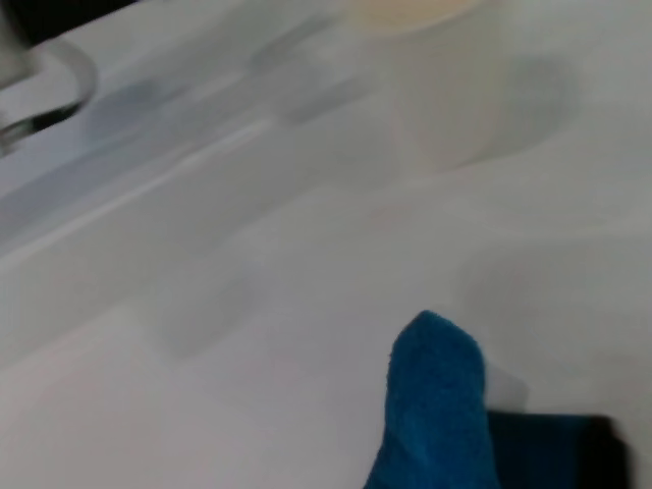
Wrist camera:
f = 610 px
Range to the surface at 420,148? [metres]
0.311 metres
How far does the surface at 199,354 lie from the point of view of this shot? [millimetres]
292 millimetres
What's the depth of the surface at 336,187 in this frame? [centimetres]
33.5 centimetres
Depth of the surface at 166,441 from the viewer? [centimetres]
26.9 centimetres
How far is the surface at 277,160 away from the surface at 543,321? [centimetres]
17.5 centimetres
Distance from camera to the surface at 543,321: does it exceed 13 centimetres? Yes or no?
yes
